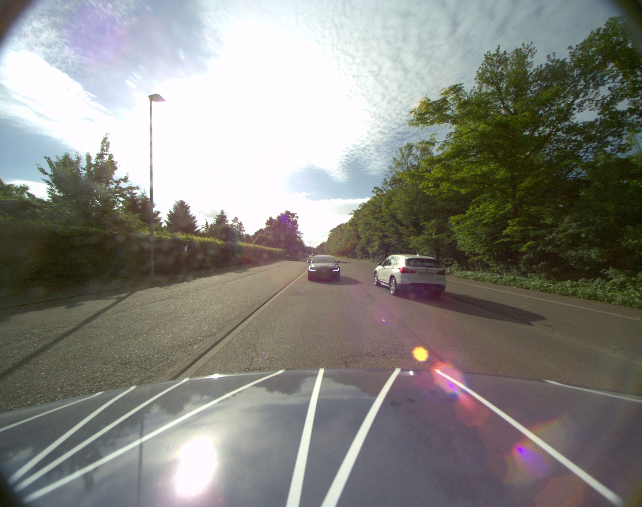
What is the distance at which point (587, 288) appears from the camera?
8483 mm

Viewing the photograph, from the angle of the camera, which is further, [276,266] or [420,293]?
[276,266]

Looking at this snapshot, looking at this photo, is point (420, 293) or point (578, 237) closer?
point (420, 293)

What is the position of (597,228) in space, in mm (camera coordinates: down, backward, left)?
(-1064, -8755, -10692)

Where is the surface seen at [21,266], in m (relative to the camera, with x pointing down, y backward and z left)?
(0.32, -6.62, 8.84)

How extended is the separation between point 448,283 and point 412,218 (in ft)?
77.8

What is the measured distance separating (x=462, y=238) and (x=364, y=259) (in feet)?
112

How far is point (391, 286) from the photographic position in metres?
8.61

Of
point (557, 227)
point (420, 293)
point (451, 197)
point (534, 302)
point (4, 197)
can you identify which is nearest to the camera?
point (420, 293)

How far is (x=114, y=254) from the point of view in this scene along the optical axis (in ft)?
31.0

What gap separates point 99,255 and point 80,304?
3.42 m

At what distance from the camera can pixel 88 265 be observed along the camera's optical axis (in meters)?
8.53

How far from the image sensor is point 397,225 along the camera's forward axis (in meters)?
27.9

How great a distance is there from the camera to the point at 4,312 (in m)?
5.32

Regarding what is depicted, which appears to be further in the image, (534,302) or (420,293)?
(534,302)

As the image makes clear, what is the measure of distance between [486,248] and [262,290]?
13186 mm

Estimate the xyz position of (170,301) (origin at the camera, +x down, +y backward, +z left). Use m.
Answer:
(1.45, -7.29, 4.92)

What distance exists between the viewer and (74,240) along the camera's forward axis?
7.92 meters

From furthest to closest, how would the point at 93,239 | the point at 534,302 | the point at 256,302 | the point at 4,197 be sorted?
the point at 4,197 → the point at 93,239 → the point at 534,302 → the point at 256,302

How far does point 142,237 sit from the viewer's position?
10907mm

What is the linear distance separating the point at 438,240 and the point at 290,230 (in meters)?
55.5

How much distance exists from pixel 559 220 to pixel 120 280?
19.2m

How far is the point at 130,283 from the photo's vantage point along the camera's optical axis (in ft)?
32.1
